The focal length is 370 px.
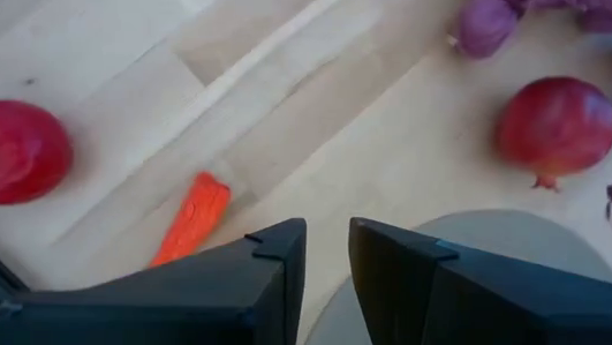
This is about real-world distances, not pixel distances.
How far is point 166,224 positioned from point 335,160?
0.143 meters

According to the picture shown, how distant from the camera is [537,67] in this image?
0.356 m

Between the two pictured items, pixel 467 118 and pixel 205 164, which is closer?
pixel 205 164

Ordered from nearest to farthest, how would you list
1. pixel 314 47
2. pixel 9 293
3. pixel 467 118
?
pixel 9 293
pixel 314 47
pixel 467 118

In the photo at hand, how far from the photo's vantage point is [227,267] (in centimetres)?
6.0

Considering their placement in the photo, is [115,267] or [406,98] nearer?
[115,267]

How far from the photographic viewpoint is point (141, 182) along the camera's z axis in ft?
0.900

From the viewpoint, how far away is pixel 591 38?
0.369 metres

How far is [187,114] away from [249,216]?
0.092 metres

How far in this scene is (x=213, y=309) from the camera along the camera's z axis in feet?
0.125

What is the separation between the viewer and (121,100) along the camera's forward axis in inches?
10.63

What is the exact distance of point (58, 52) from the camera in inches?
10.19

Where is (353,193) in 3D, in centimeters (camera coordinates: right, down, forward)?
(3.9, 1.7, 31.5)

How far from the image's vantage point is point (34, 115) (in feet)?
0.721

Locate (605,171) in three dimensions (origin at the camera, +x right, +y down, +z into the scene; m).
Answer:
(0.296, -0.001, 0.375)

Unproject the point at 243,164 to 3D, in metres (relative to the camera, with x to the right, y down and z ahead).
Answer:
(-0.049, -0.006, 0.293)

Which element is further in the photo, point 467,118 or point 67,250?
point 467,118

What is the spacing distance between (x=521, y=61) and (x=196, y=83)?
295mm

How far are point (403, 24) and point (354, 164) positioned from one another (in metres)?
0.129

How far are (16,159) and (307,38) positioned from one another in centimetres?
21.8

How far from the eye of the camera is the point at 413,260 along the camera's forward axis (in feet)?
0.231

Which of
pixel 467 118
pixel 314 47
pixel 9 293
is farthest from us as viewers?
pixel 467 118

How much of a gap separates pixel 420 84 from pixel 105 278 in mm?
298
